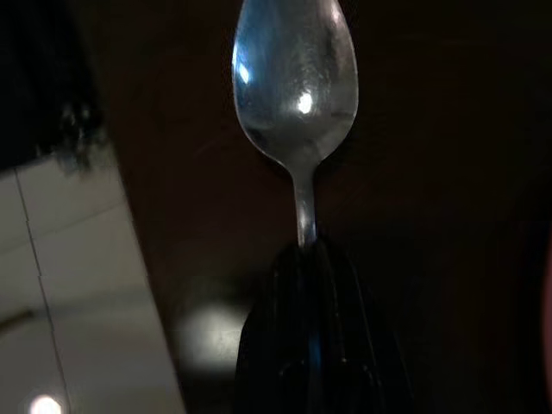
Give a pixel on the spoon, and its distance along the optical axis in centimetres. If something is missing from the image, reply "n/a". (295, 78), 11.0 cm
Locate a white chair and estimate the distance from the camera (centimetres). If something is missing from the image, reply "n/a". n/a
